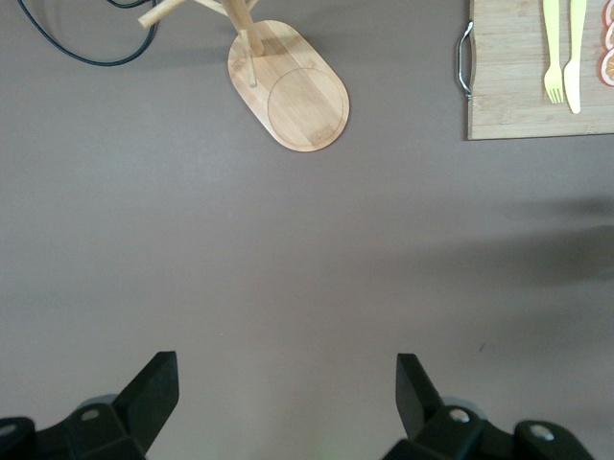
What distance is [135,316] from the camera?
2.151ft

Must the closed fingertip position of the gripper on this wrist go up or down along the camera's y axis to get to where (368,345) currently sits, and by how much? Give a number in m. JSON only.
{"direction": "down", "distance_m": 0.135}

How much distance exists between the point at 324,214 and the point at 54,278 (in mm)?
487

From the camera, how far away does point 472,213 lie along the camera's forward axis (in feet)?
2.027

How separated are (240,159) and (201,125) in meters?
0.083

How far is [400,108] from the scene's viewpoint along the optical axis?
1.947ft

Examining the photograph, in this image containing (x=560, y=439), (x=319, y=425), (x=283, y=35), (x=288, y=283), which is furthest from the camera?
(x=319, y=425)

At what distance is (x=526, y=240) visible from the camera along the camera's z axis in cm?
62.3

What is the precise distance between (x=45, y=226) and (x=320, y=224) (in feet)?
1.549

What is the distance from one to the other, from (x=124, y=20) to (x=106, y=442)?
67.0 cm

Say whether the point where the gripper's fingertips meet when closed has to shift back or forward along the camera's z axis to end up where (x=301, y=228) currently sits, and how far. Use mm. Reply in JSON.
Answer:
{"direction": "forward", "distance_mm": 462}

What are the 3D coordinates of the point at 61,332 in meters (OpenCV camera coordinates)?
(-0.446, 0.176, 0.662)

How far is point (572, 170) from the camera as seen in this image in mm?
604

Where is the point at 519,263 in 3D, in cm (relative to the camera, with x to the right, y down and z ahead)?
(35.7, 4.9, 63.0)

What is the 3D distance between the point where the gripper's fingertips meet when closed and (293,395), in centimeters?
56.1

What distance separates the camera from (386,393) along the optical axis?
2.202ft

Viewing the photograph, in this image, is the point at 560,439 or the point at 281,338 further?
the point at 281,338

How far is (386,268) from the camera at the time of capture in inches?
25.00

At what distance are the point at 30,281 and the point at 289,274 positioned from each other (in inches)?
17.98

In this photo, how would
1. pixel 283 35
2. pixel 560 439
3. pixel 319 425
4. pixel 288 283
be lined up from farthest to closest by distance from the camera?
pixel 319 425, pixel 288 283, pixel 283 35, pixel 560 439

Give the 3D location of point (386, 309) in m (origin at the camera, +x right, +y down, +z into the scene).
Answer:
(0.132, 0.130, 0.646)

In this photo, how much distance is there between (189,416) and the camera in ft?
2.247

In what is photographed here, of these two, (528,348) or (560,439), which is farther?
(528,348)

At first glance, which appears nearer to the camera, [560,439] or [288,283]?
[560,439]

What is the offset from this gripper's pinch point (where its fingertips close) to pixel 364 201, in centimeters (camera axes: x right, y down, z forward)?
(10.0, -11.6, 45.3)

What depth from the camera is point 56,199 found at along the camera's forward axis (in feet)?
2.050

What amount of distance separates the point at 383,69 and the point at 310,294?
0.387 metres
